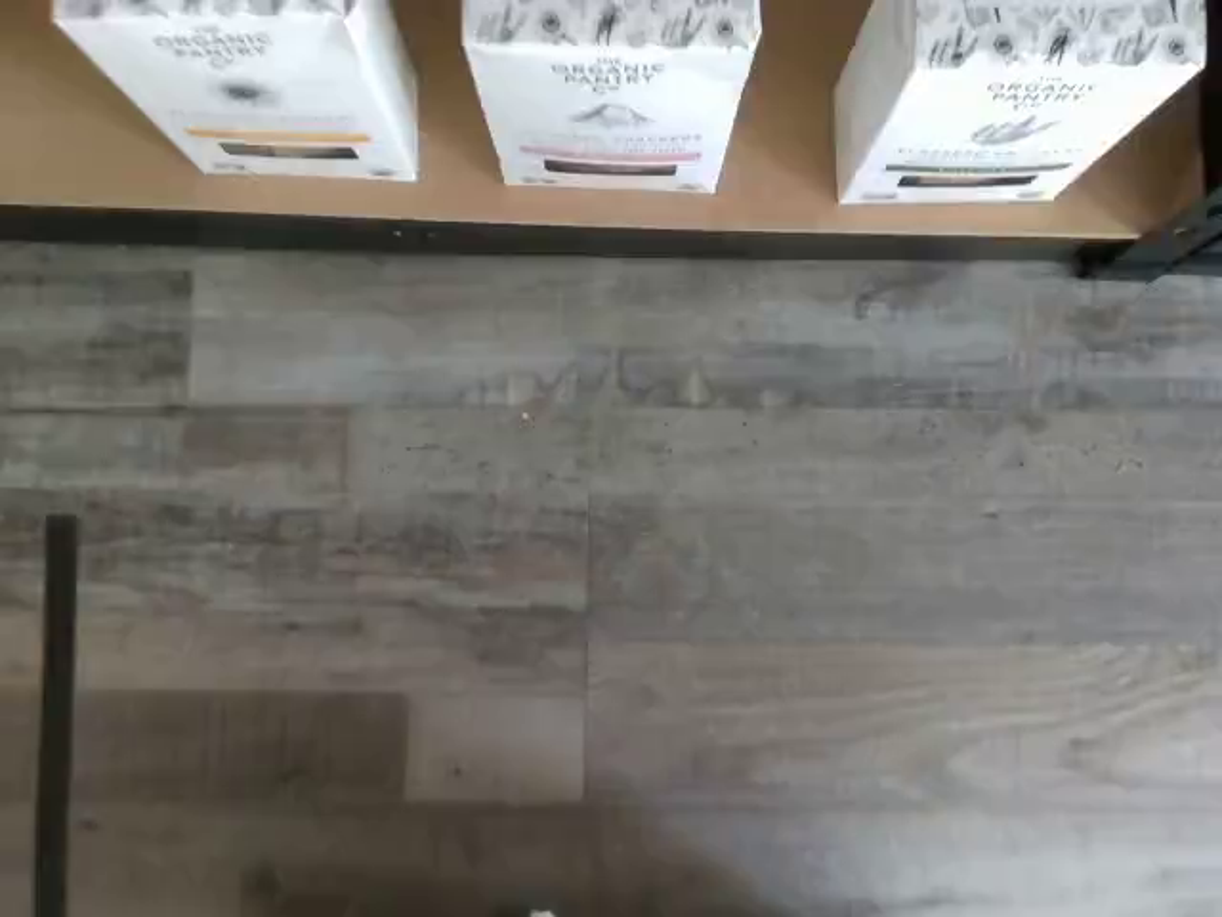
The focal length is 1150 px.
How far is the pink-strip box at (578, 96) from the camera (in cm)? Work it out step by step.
Actual size ≈ 11.9 cm
Edges: (478, 96), (739, 96)
Size in pixels = 739 - 478 = 261 px
Depth = focal length × actual size / size in pixels = 1150 × 11.9 / 261 = 52.4 cm
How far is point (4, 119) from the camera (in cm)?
65.4
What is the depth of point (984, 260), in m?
0.725
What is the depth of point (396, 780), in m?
0.687
